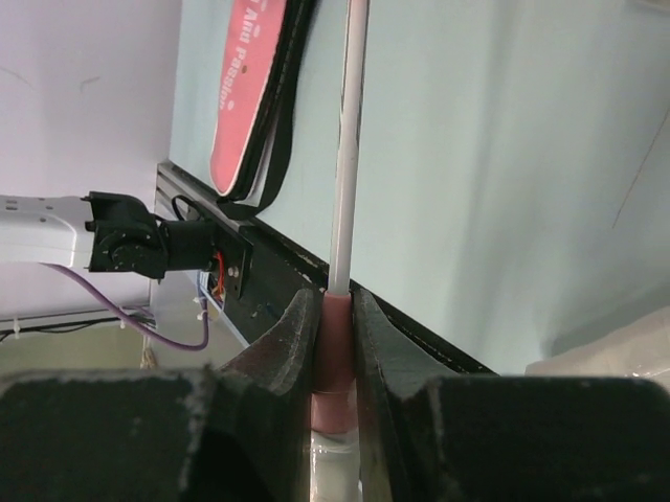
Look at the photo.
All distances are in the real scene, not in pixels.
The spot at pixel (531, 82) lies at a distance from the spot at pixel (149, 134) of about 68.8 centimetres.
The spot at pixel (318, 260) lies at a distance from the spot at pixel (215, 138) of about 20.5 centimetres.
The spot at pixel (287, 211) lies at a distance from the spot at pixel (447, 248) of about 19.2 centimetres.
